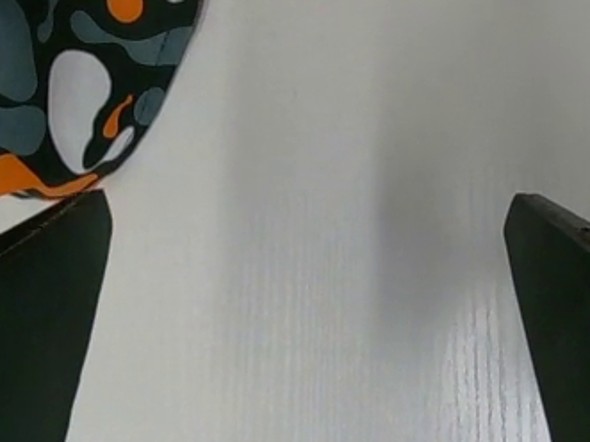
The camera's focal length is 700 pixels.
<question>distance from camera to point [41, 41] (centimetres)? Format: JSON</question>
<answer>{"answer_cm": 27.8}</answer>
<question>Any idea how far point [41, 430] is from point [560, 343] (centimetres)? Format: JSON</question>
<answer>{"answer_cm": 9.4}</answer>
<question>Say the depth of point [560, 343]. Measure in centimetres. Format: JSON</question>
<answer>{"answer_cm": 12.7}</answer>
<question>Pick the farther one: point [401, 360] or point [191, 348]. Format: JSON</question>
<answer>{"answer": "point [191, 348]"}</answer>
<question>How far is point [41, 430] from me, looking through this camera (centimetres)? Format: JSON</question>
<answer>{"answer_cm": 12.3}</answer>
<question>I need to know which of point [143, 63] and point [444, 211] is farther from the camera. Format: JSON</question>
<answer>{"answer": "point [143, 63]"}</answer>
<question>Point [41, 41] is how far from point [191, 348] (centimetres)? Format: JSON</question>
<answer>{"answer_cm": 14.4}</answer>
